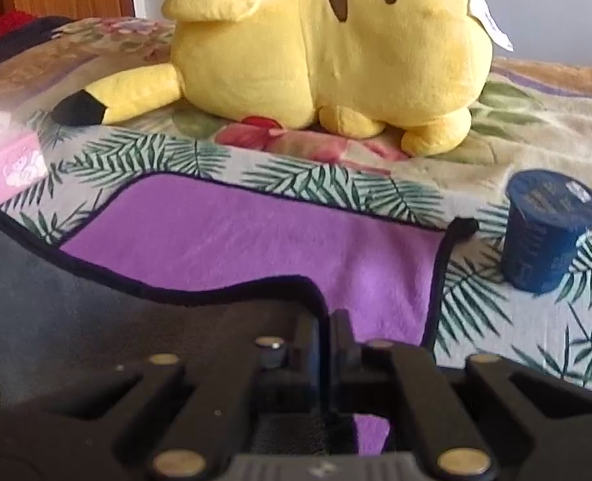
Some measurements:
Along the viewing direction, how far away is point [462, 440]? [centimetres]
~6.1 centimetres
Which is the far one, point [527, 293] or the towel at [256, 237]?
the towel at [256, 237]
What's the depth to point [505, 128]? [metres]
~0.519 metres
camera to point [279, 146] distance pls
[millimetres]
~503 millimetres
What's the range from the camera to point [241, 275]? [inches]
~12.7 inches
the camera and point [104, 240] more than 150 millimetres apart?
yes
